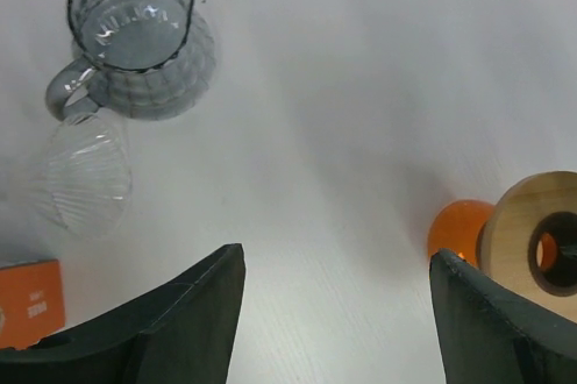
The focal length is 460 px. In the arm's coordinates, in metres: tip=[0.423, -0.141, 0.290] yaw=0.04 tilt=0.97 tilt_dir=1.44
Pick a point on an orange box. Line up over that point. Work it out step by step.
Orange box: at (8, 305)
Going straight down, the gripper lands at: (267, 245)
Gap right in the picture ≈ -0.161 m
Gap up in the picture ≈ -0.032 m
Picture right, in the arm's axes = (cos(yaw), sin(yaw)) = (cos(0.04), sin(0.04)) = (0.999, 0.040)
Picture up, in the arm's axes = (-sin(yaw), cos(yaw)) = (-0.040, 0.999)
Move = gap right * picture right + gap up * picture up = -0.161 * (0.999, 0.040) + (-0.032) * (-0.040, 0.999) = (-0.160, -0.038) m
Goal = tip + move = (0.423, -0.141) + (-0.160, -0.038) = (0.263, -0.179) m
Length of the move = sqrt((-0.160)^2 + (-0.038)^2) = 0.164 m
Lined up to begin with (within 0.02 m)? 0.164 >= 0.02, so no
